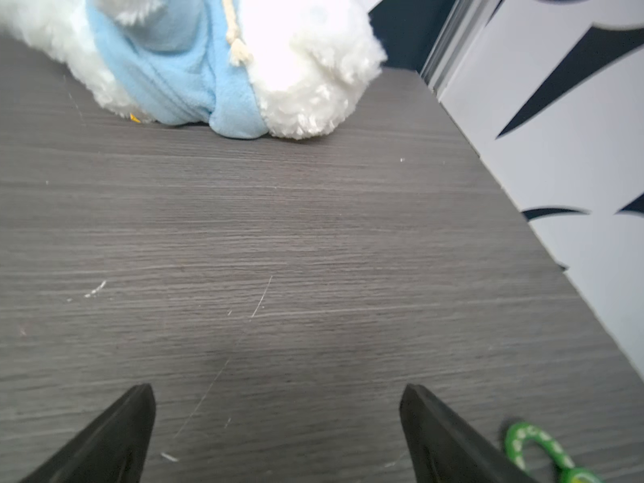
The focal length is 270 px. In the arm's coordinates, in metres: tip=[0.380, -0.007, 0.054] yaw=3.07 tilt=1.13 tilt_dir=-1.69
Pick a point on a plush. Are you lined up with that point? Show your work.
Plush: at (203, 62)
Going straight down, the gripper lands at: (274, 416)
Error right in the image ≈ -0.059 m
Error up in the image ≈ 0.182 m
Image right, in the arm's axes = (cos(yaw), sin(yaw)) = (cos(3.07), sin(3.07)) = (-0.997, 0.072)
Image up, in the arm's axes = (-sin(yaw), cos(yaw)) = (-0.072, -0.997)
Move = error right × image right + error up × image up = -0.059 × (-0.997, 0.072) + 0.182 × (-0.072, -0.997) = (0.046, -0.186) m
New position = tip + move = (0.380, -0.007) + (0.046, -0.186) = (0.426, -0.193) m
Distance to move = √(0.046² + (-0.186)²) = 0.192 m
Lined up (within 0.02 m)? 0.192 ≥ 0.02, so no
